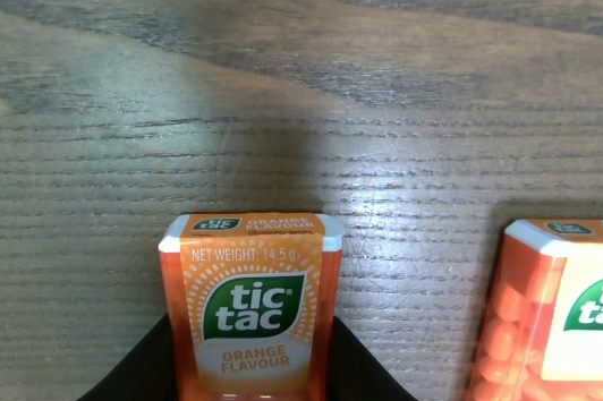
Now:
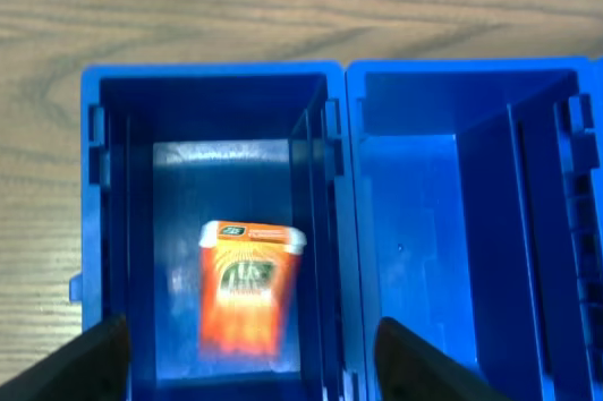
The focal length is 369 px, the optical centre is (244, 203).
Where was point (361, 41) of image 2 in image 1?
out of view
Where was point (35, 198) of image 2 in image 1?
out of view
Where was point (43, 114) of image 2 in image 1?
out of view
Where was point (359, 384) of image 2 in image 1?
out of view
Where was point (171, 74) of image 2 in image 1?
out of view
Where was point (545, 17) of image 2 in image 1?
out of view
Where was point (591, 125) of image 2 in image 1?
out of view
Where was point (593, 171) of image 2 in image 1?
out of view
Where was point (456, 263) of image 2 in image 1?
out of view
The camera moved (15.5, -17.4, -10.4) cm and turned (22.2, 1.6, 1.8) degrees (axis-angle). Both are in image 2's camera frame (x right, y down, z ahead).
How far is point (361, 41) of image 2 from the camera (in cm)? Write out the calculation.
In image 1: out of view, so can't triangulate
Depth by eye ~ 23.0 cm
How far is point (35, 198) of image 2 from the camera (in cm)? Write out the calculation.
In image 1: out of view, so can't triangulate
Depth by eye ~ 20.9 cm
